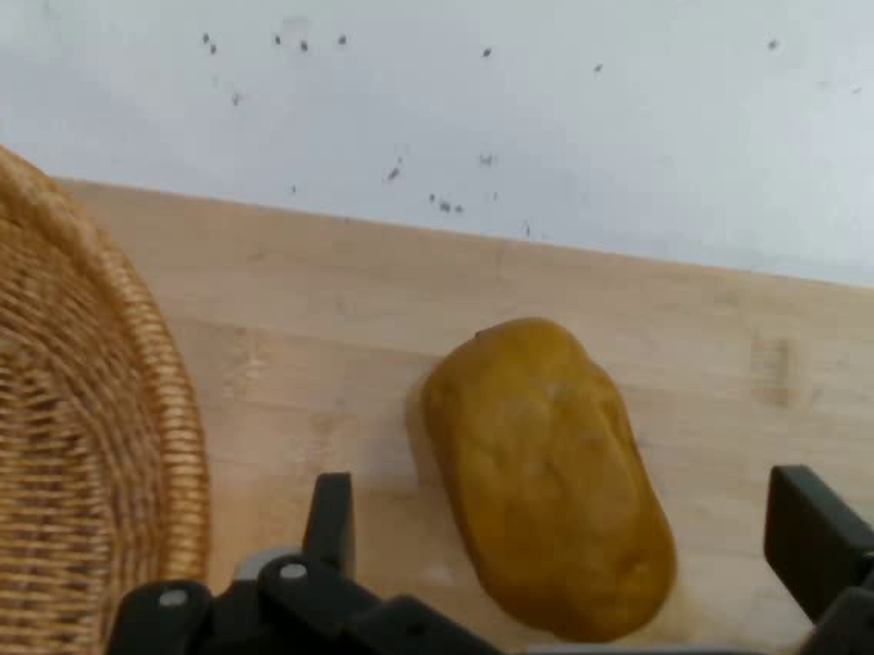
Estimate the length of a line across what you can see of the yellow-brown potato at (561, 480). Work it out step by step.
Real span ~ 5.3 cm
Edge pixels: (456, 519), (637, 452)
Span in the image = sqrt((637 - 456)**2 + (519 - 452)**2) = 193 px
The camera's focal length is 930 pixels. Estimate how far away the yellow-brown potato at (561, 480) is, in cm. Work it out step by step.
Depth = focal length * real span / span in the image = 930 * 5.3 / 193 = 25.5 cm
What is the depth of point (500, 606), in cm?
25.7
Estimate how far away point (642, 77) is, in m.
0.36
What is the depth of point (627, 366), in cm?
30.4
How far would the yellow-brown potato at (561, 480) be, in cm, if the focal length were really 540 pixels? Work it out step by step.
Depth = focal length * real span / span in the image = 540 * 5.3 / 193 = 14.8 cm
